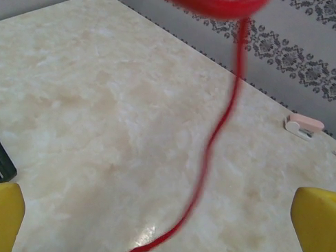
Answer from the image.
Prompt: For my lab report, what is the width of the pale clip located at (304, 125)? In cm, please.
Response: 4.2 cm

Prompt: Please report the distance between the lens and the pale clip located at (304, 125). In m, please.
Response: 0.530 m

